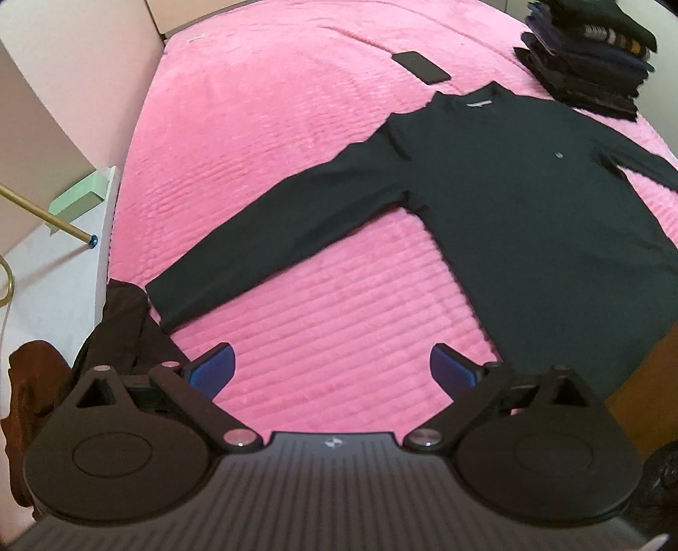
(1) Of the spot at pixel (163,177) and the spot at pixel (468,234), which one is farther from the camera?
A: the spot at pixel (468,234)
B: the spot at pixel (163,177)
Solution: B
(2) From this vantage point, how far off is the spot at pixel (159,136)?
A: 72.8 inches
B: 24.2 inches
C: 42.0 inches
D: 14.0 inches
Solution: B
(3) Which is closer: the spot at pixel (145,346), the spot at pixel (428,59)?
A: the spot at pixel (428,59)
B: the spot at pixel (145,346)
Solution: B
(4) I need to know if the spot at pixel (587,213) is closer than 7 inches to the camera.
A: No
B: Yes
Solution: A
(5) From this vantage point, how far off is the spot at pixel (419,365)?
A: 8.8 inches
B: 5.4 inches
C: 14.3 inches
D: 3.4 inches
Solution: C
